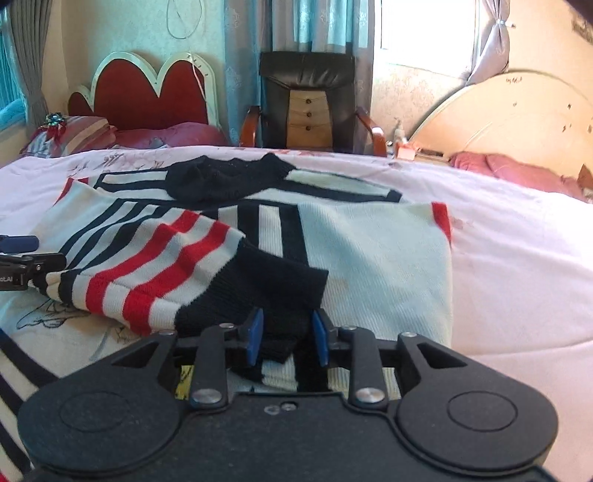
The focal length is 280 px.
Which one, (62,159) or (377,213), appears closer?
(377,213)

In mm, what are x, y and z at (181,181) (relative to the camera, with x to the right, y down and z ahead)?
(-130, -85, 304)

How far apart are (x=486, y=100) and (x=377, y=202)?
1.46 metres

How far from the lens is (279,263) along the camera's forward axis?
0.616 feet

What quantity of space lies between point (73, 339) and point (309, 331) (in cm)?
17.0

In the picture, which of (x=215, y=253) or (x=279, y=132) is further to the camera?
(x=279, y=132)

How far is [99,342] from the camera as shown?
0.484ft

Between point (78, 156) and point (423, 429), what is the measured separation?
2.194 ft

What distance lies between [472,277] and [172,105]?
5.822ft

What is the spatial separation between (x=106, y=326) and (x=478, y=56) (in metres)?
1.73

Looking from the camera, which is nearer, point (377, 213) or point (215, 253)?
point (215, 253)

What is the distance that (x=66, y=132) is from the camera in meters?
1.09

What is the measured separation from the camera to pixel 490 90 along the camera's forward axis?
987 mm

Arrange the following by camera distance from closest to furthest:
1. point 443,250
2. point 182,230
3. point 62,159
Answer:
point 443,250 → point 182,230 → point 62,159

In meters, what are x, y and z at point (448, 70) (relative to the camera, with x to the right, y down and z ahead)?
(0.849, -0.978, 1.063)

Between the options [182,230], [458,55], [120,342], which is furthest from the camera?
[458,55]

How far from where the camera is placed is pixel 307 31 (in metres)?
1.05

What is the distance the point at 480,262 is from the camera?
0.20m

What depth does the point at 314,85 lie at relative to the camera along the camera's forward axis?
1.08 m

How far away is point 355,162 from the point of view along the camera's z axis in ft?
1.08

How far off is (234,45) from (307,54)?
1.339ft

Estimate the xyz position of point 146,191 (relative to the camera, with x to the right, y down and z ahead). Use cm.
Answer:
(-17.2, -7.4, 29.5)

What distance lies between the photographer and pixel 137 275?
0.587ft
